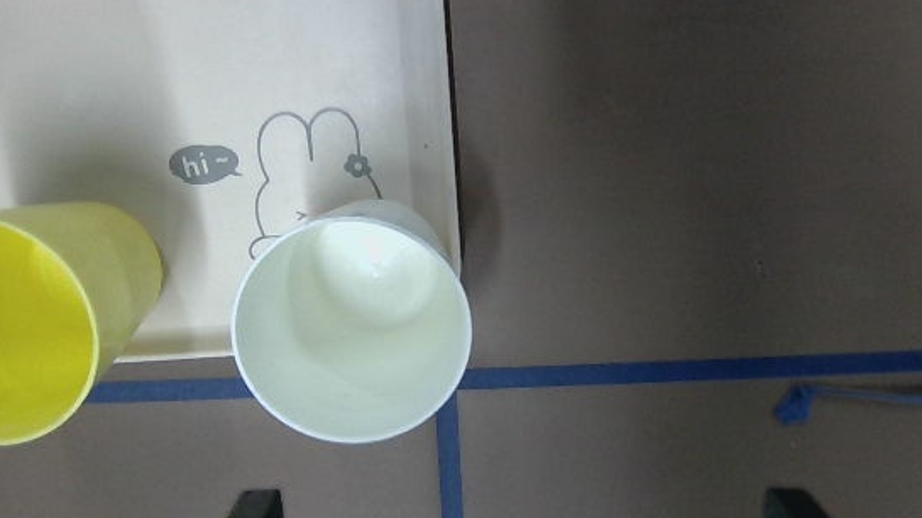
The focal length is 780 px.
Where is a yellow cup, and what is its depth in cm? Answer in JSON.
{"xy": [38, 292], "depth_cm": 30.3}
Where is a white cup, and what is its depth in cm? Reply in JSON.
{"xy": [351, 314], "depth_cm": 33.7}
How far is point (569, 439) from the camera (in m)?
0.353
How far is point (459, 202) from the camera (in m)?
0.326
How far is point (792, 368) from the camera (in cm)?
34.6
